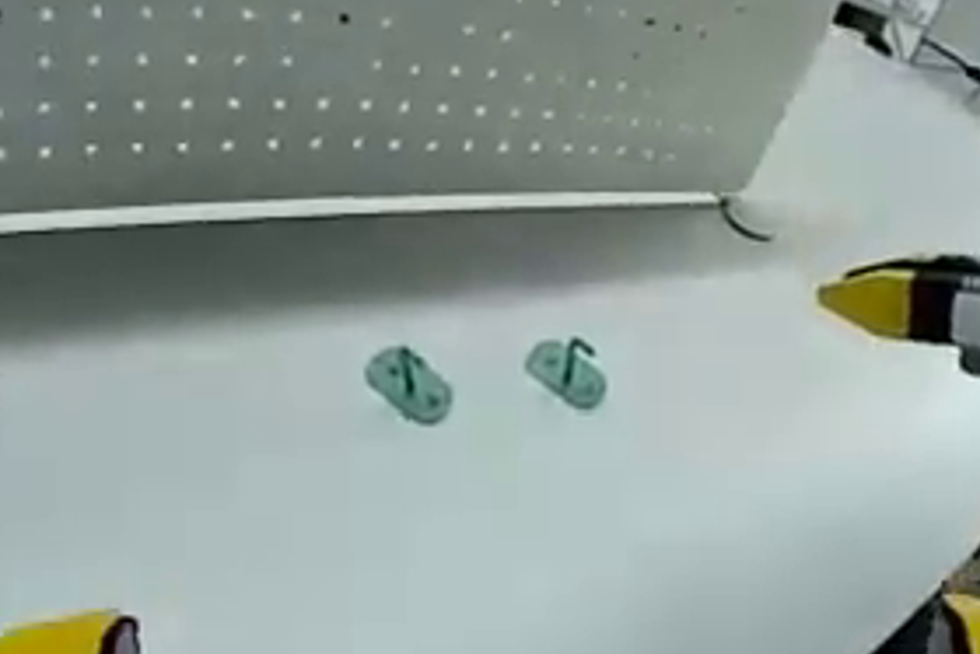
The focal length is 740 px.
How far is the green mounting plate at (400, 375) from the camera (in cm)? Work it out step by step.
True span ~ 4.5 cm
Edge pixels: (378, 353), (442, 417)
Apparent span = sqrt((442 - 378)**2 + (417 - 353)**2) = 91 px
Distance from the camera = focal length * true span / apparent span = 740 * 4.5 / 91 = 36.6 cm
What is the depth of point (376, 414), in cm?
33.9
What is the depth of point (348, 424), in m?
0.33
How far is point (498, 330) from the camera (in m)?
0.42
